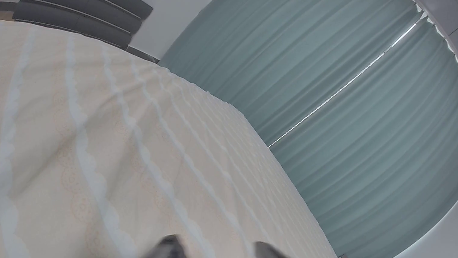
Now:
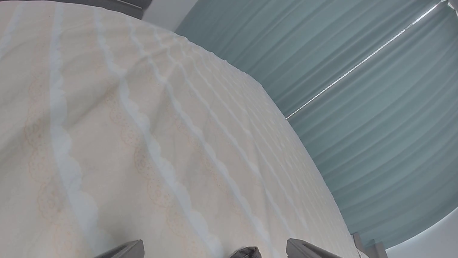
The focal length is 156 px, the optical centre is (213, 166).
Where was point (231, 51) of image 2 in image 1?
[215, 79]
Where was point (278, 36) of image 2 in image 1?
[260, 65]
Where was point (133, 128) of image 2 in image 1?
[87, 195]
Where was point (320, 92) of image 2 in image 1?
[302, 119]
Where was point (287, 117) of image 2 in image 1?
[270, 146]
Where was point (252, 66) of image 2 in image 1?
[235, 95]
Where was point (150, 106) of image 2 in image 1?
[111, 161]
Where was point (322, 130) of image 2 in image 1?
[305, 156]
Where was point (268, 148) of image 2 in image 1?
[251, 188]
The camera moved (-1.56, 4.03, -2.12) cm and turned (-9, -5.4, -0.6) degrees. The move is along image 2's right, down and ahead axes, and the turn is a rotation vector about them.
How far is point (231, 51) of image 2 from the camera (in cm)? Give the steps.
In image 1: (215, 79)
Lens distortion: too large to triangulate
Depth ≈ 129.7 cm
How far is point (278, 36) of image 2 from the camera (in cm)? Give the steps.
In image 1: (260, 65)
Lens distortion: too large to triangulate
Depth ≈ 103.6 cm
